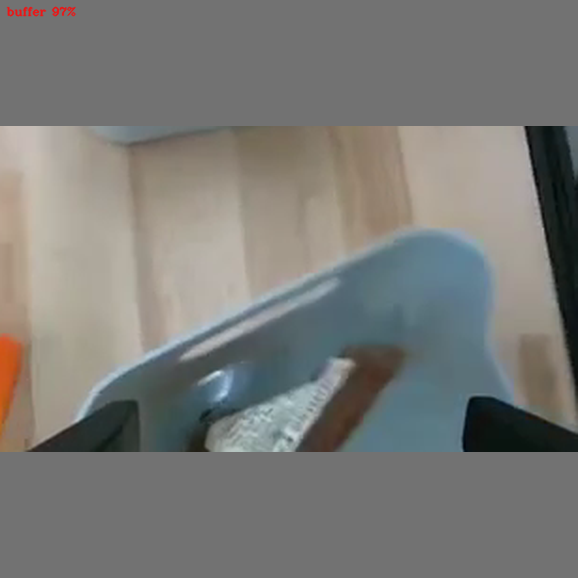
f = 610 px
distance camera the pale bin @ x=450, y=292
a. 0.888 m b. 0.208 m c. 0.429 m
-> b
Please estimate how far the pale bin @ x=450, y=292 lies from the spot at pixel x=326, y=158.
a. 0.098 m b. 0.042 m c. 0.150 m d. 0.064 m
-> a
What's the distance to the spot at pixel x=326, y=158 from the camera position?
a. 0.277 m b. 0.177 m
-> a
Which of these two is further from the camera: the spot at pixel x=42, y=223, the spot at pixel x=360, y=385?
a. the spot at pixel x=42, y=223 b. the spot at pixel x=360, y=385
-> a
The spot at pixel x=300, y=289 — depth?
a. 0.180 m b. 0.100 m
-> a
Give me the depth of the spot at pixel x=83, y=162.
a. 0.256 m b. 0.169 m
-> a
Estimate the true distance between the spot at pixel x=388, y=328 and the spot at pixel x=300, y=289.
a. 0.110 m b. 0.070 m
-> b
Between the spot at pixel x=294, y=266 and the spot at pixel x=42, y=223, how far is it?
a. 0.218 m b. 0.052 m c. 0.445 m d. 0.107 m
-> d
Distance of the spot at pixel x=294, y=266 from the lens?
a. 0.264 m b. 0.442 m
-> a
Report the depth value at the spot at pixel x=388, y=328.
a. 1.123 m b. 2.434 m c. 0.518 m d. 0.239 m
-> d
